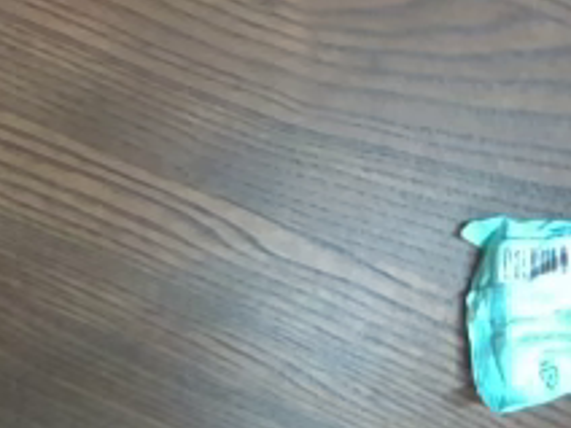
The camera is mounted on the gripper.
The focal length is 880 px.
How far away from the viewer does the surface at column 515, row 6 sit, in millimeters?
Along the camera's viewing axis, the surface at column 515, row 6 is 404 millimeters out.

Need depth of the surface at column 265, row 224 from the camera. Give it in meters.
Relative to the camera, the surface at column 265, row 224 sits at a depth of 0.383 meters.

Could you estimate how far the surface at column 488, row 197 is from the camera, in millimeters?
The surface at column 488, row 197 sits 397 millimeters from the camera.

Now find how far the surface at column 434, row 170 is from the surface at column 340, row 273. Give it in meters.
The distance from the surface at column 340, row 273 to the surface at column 434, row 170 is 0.058 meters.

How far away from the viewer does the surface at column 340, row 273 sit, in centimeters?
From the viewpoint of this photo, the surface at column 340, row 273 is 38.6 centimeters away.

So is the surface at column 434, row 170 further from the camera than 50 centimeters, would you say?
Nope

